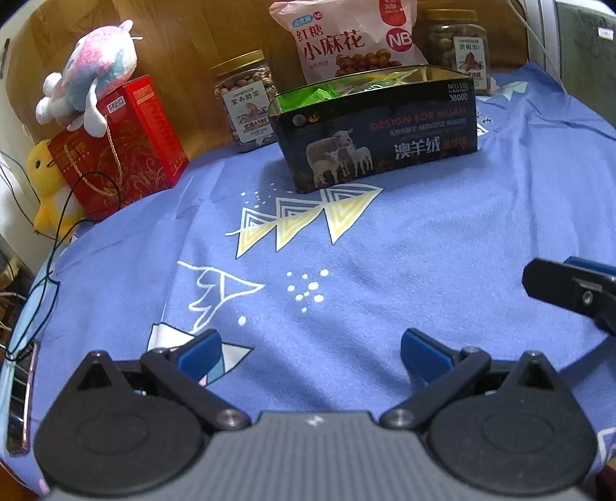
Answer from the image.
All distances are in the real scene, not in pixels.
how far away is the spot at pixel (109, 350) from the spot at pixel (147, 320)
Approximately 5.0 cm.
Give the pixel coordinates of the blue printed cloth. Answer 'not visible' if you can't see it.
(442, 239)
